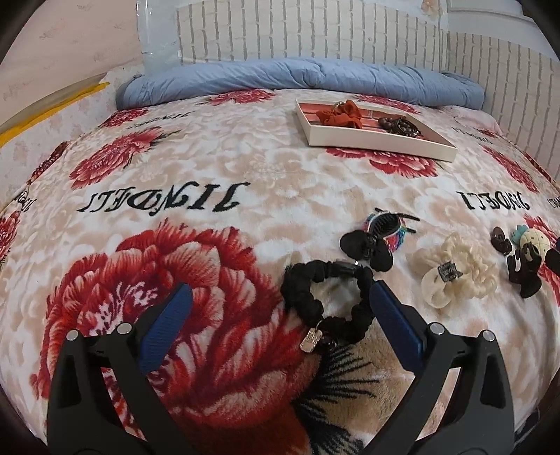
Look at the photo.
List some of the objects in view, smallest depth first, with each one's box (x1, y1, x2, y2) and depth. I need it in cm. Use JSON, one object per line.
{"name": "black scrunchie", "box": [280, 260, 374, 345], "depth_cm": 13.3}
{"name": "black bow hair clip", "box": [340, 208, 420, 272], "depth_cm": 15.7}
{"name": "white shallow box", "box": [296, 99, 457, 162], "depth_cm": 31.8}
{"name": "orange scrunchie", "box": [316, 100, 363, 129], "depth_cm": 38.1}

